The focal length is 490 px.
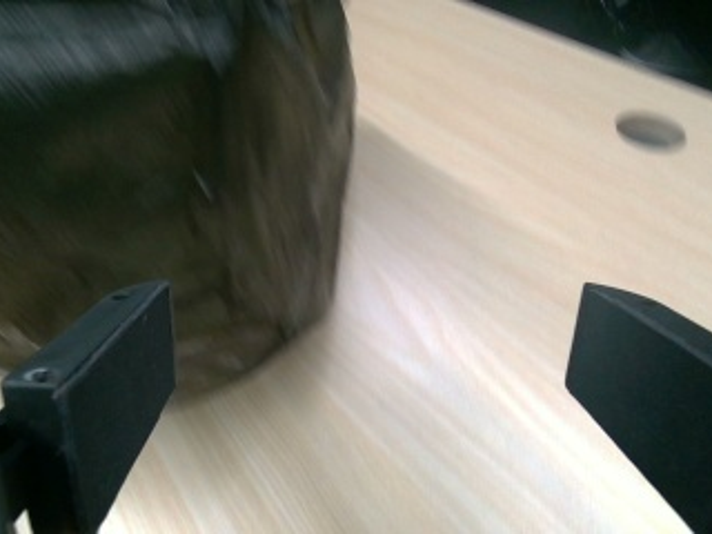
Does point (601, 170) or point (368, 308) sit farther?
point (601, 170)

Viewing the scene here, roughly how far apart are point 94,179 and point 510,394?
0.208 metres

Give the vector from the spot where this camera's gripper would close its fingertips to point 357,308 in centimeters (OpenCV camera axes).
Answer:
(-0.1, 1.7, 16.4)

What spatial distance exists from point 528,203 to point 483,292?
0.284 ft

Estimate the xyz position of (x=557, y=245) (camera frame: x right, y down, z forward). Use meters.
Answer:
(0.124, -0.013, 0.309)

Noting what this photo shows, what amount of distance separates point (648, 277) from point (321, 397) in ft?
0.668

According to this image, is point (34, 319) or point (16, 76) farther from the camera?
point (34, 319)

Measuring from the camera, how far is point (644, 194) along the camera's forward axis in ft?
1.114

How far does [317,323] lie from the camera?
27.0cm

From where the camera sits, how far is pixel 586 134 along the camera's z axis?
38.6 cm

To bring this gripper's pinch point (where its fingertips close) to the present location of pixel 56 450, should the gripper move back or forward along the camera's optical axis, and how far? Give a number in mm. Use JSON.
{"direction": "back", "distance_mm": 54}

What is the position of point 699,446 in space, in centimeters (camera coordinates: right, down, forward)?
(4.8, 2.5, 7.1)

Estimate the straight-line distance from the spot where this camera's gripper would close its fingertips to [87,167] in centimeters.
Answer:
8.1

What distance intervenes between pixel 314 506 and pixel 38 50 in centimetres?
19.3

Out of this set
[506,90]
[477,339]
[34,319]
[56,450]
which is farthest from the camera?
[506,90]

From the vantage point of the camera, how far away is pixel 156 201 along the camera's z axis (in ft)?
0.465

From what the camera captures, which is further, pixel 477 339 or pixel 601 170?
pixel 601 170

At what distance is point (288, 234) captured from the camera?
0.192 meters

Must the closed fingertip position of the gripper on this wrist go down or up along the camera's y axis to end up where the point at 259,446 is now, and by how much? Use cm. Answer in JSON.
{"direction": "down", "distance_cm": 7.8}

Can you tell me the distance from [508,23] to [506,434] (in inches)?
17.80

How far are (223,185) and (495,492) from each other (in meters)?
0.173

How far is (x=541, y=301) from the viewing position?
28.1 centimetres

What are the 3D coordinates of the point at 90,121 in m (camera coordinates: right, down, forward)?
(-0.067, -0.037, 0.117)

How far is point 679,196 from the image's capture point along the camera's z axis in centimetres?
33.9

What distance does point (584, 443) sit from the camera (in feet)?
0.752

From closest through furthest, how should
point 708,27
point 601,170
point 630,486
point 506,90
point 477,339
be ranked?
1. point 630,486
2. point 477,339
3. point 601,170
4. point 506,90
5. point 708,27

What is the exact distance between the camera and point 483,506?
211mm
